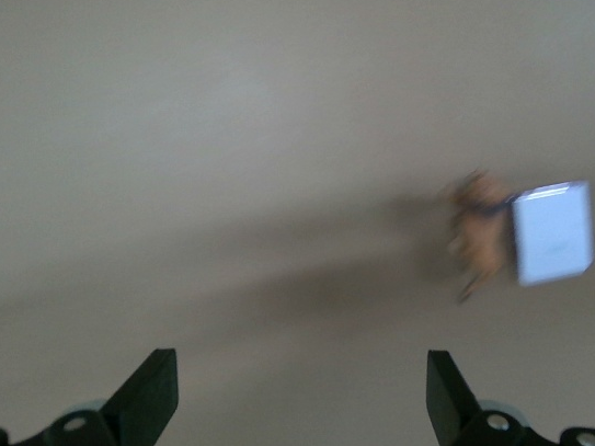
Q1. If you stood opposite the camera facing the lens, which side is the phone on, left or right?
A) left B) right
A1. A

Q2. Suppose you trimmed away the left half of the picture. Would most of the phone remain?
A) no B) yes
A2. B

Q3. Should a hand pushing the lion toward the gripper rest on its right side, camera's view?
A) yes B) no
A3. A

